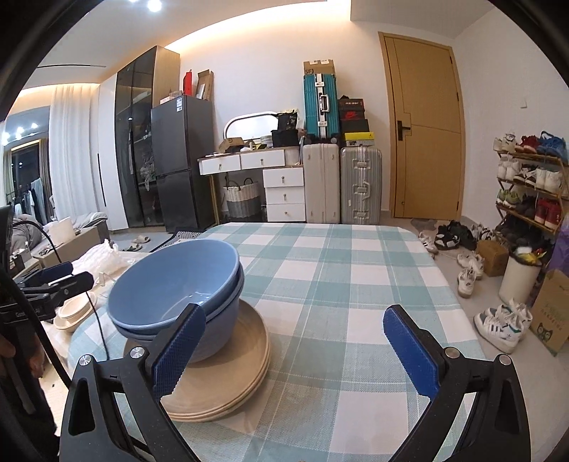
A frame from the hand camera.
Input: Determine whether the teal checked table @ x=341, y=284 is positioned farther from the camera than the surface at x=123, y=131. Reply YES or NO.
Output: NO
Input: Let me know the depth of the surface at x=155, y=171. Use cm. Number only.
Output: 208.1
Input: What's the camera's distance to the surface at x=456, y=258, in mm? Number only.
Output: 1366
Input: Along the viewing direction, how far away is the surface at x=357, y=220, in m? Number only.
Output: 1.897
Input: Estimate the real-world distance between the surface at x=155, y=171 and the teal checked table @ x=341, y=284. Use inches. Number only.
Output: 102.3
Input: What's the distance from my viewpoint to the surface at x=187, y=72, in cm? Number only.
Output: 182.1
